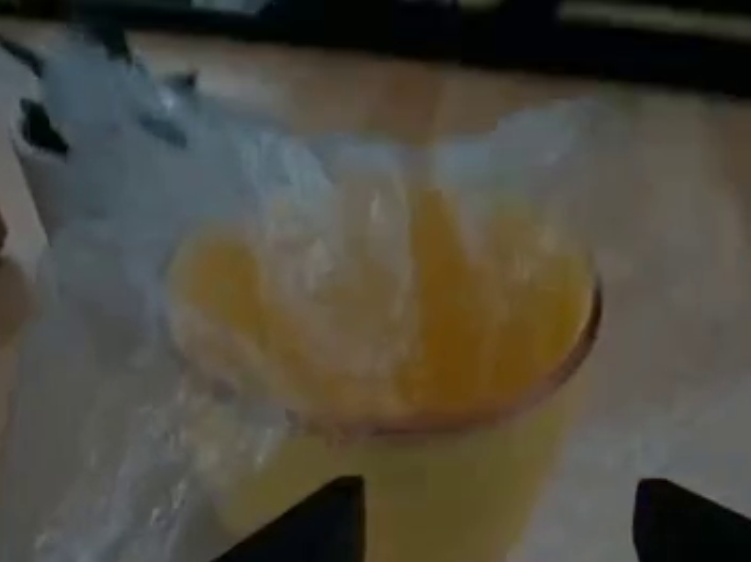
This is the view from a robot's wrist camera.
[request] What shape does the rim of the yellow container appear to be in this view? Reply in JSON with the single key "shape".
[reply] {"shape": "oval"}
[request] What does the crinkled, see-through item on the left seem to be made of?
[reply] Thin clear plastic
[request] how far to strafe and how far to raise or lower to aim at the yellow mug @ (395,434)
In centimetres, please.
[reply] 1.6 cm to the left, 1.0 cm up
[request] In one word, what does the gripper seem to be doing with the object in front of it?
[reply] Grasping
